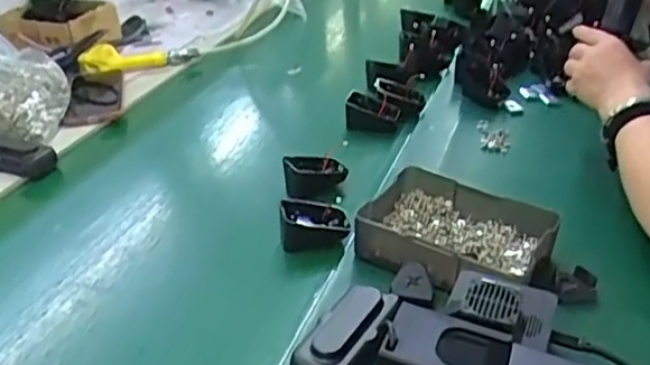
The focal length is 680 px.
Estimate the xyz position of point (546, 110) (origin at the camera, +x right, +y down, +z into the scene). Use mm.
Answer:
(309, -101, 946)

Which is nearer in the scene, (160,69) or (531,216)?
(531,216)

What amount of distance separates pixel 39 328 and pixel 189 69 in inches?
25.09

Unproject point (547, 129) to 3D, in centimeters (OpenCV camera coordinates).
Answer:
(28.3, -6.8, 86.2)

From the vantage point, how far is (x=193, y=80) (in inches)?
44.38

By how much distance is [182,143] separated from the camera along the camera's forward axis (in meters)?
1.091

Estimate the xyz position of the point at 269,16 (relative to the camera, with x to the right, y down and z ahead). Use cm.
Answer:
(-10.7, -32.0, 130.1)

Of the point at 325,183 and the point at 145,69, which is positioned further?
the point at 145,69

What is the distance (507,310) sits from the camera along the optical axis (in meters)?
0.493

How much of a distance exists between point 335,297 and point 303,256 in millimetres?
108

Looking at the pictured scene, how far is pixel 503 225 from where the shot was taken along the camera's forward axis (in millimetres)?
658

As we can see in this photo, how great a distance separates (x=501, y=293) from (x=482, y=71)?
1.736 ft

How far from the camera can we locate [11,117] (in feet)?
2.805

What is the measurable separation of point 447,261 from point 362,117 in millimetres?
330

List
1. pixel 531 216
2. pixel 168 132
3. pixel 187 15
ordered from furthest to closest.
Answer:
pixel 187 15, pixel 168 132, pixel 531 216

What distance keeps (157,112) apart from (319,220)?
0.447 metres

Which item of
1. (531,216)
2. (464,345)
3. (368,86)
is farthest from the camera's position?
(368,86)

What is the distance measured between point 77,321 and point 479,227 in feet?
1.241

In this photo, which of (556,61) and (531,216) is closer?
(531,216)

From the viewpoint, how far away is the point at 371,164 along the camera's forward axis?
3.031ft

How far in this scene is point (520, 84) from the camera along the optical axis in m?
0.976

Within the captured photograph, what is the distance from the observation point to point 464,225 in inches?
26.11

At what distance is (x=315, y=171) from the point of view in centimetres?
75.3
